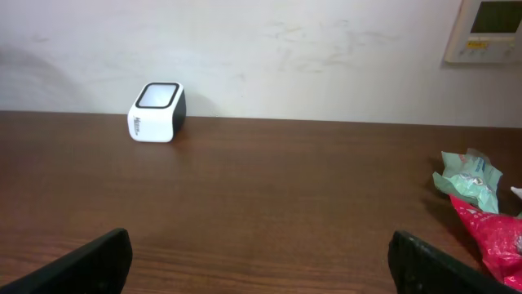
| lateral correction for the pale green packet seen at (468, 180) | right |
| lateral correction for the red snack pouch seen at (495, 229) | right |
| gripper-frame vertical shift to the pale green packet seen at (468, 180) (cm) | down 11.6 |
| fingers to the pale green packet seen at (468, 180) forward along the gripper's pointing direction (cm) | 23.1 |
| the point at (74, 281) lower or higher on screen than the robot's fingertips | lower |
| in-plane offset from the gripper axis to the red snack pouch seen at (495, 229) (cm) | right 25.1, down 12.5 |
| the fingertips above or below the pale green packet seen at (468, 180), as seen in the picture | below |
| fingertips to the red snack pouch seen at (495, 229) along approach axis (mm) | 148 |
